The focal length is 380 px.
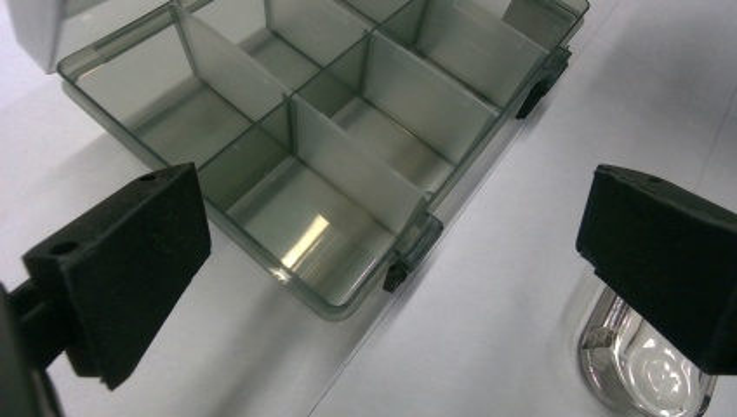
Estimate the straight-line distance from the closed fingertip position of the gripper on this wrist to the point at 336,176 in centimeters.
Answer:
5.6

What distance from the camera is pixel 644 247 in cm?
7.4

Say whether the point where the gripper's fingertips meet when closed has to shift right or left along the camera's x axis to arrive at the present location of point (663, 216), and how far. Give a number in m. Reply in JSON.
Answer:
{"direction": "right", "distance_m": 0.050}

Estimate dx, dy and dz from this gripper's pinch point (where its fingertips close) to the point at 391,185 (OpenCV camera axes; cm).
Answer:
(0.4, -0.4, 2.7)

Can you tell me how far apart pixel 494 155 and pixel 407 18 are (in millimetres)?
79

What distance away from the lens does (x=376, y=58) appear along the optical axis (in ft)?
0.54

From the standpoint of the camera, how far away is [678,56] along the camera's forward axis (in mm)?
245

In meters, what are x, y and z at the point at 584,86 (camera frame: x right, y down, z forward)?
(0.127, -0.072, 0.221)

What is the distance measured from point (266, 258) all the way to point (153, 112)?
108 mm

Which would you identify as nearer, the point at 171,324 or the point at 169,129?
the point at 171,324

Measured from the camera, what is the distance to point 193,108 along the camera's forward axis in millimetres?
176

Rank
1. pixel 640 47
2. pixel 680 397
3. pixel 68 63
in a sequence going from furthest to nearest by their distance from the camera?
pixel 640 47, pixel 680 397, pixel 68 63

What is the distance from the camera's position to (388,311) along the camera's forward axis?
0.15 m

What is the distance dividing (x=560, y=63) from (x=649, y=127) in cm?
8.3

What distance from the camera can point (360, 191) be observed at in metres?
0.16

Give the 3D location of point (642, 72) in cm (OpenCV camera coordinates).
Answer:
(17.1, -8.5, 23.4)

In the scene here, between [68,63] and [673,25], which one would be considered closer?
[68,63]

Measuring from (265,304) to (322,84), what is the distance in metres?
0.09

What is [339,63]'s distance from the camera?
15.1cm

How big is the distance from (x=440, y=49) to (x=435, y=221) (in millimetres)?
113

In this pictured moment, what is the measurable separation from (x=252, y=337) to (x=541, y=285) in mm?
122

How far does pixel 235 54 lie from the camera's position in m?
0.14

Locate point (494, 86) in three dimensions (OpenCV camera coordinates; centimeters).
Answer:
(6.4, -6.3, 19.2)

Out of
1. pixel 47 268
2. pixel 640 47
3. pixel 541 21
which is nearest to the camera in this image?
pixel 47 268

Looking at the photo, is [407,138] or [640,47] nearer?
[407,138]

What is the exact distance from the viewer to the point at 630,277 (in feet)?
0.26

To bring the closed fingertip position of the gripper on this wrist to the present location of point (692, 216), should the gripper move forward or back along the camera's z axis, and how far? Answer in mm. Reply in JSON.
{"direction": "back", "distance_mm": 44}
